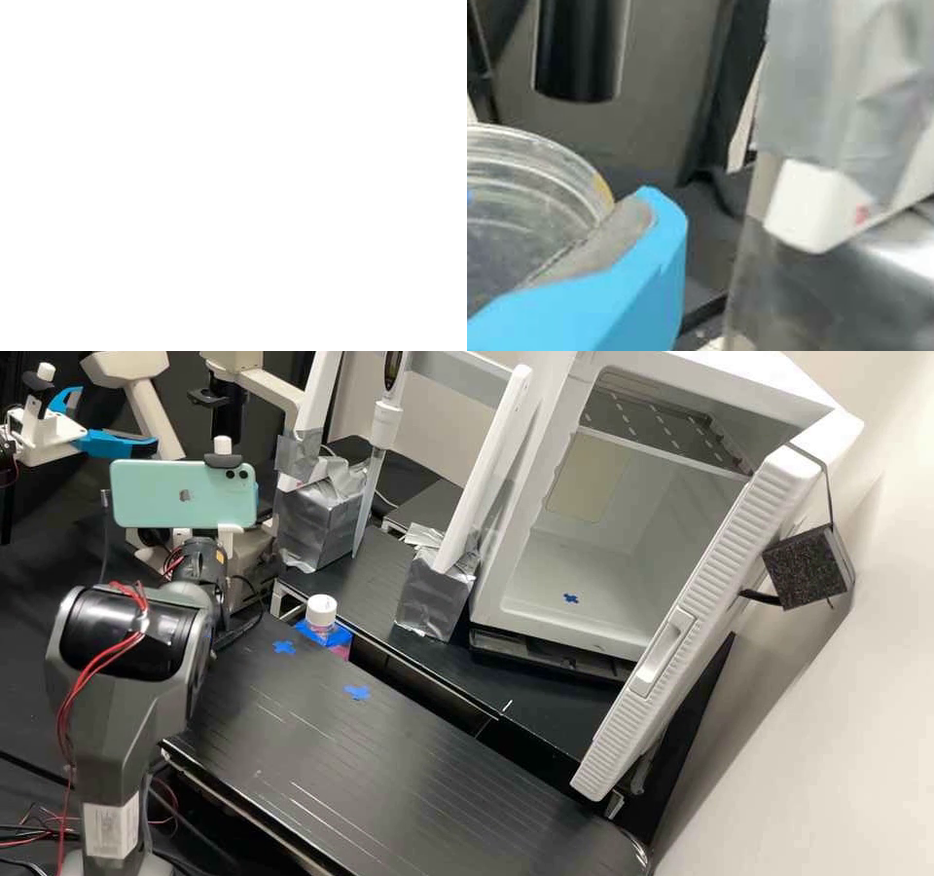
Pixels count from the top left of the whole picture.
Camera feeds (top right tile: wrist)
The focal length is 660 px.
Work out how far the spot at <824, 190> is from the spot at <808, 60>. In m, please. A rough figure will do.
0.04 m
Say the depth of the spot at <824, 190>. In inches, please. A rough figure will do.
8 in
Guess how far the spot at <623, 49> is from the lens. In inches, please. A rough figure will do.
13 in
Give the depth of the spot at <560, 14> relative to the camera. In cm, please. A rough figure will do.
31 cm
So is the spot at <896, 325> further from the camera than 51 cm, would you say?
no
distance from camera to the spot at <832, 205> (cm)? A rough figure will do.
20 cm
